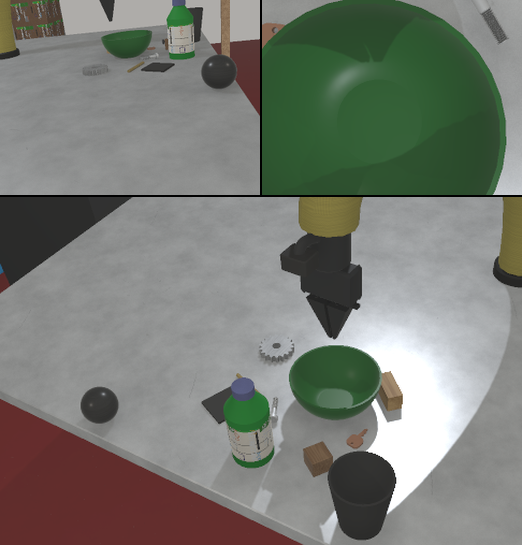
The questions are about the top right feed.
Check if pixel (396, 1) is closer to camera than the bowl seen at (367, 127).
Yes
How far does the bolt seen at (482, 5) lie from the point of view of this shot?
0.234 meters
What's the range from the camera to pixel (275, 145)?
0.231 meters
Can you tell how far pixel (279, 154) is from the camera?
0.233 meters
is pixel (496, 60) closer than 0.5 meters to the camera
Yes
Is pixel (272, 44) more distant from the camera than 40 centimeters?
No
